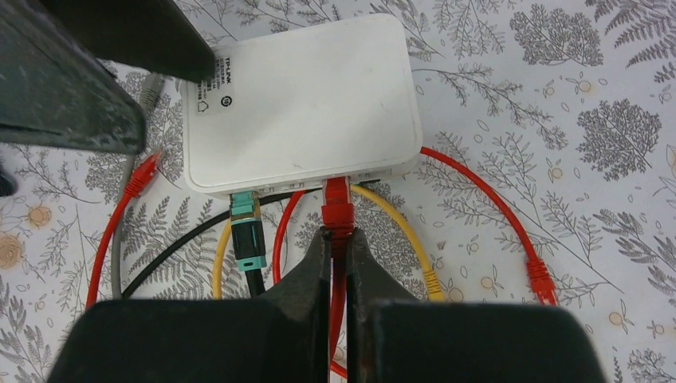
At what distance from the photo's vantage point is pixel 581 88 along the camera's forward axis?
0.262 meters

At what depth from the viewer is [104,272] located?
0.910 ft

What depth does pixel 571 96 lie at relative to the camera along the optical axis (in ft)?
0.859

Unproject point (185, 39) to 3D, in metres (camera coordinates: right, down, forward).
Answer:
(-0.065, -0.065, 0.142)

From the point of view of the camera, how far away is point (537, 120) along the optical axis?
0.262 m

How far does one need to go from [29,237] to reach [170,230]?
12.6cm

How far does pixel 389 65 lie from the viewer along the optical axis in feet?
0.460

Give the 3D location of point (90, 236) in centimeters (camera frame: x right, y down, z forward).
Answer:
(-20.8, 3.4, 28.3)

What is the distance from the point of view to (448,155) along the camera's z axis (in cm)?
26.4

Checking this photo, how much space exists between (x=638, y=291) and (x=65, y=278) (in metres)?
0.436

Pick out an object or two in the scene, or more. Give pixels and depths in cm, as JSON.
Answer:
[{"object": "red plug", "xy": [337, 203], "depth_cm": 14.2}, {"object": "teal-booted black lead", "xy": [247, 235], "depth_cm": 14.7}, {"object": "white rounded plastic box", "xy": [299, 100], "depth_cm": 14.3}]

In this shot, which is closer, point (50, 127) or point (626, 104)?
point (50, 127)

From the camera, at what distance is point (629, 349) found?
0.233 m

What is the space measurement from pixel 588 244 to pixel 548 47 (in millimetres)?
154

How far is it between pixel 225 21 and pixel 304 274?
0.284m

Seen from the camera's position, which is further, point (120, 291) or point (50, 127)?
point (120, 291)

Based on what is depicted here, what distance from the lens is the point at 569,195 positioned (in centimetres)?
25.1
